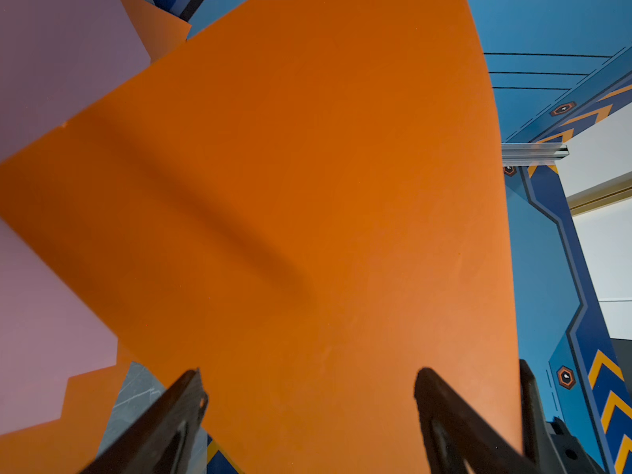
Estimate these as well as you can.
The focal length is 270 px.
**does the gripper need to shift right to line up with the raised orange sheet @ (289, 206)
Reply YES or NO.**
NO.

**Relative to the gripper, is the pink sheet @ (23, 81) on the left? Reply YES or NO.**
YES.

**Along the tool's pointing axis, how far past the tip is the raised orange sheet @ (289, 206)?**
74 millimeters.

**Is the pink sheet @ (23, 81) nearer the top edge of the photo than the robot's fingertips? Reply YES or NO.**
YES.

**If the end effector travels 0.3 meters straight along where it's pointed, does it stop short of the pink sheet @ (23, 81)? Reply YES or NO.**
NO.

